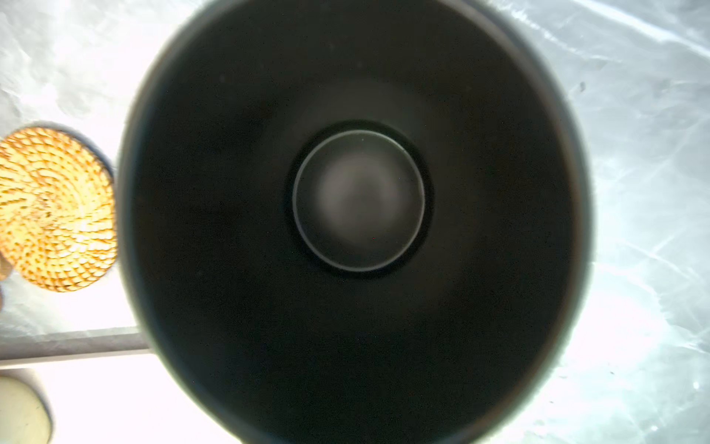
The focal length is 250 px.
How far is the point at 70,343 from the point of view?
0.194m

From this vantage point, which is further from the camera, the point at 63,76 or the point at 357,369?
the point at 63,76

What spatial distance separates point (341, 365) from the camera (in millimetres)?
80

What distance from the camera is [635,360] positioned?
0.152 m

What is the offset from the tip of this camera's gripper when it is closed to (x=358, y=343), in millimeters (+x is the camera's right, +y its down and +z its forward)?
(6, -3, 3)

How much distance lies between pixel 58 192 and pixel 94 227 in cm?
3.4

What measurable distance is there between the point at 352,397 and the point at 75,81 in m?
0.240

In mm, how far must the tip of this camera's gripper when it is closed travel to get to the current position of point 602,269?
162

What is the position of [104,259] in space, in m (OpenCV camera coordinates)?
(-0.168, 0.029, 0.173)

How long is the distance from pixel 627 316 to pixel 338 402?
0.186m

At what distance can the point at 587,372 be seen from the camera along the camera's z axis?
0.156 meters

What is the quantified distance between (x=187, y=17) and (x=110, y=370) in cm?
24.0

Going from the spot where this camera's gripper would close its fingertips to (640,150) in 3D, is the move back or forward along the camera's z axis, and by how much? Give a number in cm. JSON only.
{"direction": "forward", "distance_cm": 4.1}

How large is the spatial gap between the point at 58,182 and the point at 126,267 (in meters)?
0.186

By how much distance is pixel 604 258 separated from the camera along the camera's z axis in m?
0.145

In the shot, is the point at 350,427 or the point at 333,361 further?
the point at 333,361

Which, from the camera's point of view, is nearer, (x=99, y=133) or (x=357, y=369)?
(x=357, y=369)

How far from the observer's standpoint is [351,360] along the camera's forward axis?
82mm

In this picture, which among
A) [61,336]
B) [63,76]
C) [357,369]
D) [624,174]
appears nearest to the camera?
[357,369]

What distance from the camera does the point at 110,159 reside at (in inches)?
6.62

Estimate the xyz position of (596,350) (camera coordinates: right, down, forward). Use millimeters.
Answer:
(154, 78, 153)

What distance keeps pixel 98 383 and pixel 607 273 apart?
35.9 centimetres

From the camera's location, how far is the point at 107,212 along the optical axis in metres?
0.168

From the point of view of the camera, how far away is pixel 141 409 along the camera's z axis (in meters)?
0.191

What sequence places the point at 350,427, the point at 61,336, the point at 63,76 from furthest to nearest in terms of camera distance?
the point at 61,336 → the point at 63,76 → the point at 350,427

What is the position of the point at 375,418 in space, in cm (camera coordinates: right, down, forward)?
(0.8, 5.1, 6.6)

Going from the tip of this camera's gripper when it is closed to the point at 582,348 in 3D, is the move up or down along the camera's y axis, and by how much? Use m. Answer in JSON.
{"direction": "down", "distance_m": 0.027}
